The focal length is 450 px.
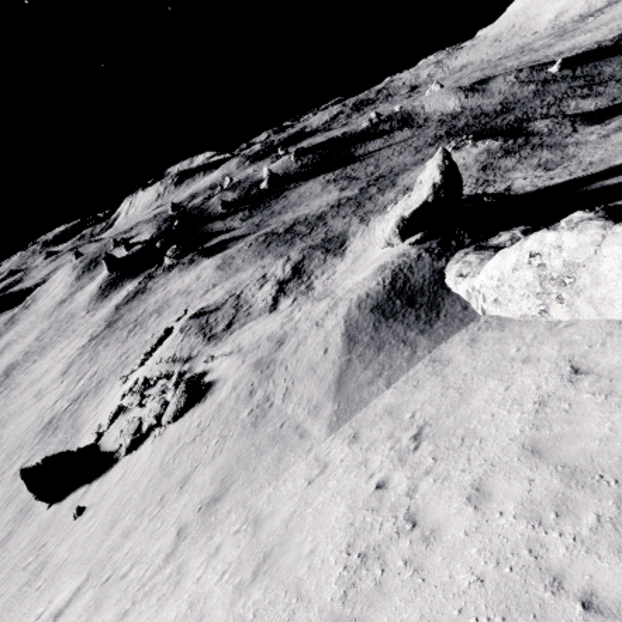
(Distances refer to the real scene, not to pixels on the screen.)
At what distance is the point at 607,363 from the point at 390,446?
13.7 feet

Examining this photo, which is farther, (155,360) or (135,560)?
(155,360)

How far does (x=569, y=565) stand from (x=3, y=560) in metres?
22.6

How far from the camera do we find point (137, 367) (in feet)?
94.1

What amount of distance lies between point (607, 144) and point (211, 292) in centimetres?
3258

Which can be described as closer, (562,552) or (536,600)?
(536,600)

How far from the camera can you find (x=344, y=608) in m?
6.25

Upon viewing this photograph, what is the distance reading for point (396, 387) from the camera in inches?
484

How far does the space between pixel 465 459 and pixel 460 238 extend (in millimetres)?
11567

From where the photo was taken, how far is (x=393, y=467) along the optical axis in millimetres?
8920

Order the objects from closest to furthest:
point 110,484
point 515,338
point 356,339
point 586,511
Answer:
1. point 586,511
2. point 515,338
3. point 356,339
4. point 110,484

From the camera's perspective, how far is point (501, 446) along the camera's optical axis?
306 inches

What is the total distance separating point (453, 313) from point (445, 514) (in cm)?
820

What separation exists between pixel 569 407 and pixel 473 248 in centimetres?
985

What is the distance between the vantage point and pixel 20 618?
40.8 ft

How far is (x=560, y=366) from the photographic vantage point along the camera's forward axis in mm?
9109

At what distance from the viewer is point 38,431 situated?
3486 centimetres

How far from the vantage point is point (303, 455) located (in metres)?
11.8

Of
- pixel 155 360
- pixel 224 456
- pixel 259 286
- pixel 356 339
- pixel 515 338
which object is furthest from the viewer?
pixel 259 286

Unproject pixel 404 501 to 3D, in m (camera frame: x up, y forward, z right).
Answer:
(-3.30, 7.78, 1.58)

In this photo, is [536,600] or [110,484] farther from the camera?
[110,484]

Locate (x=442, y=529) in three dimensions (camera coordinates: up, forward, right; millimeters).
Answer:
(-3230, 6669, 1899)

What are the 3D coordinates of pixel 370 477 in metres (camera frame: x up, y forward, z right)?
(-3.37, 9.04, 1.16)
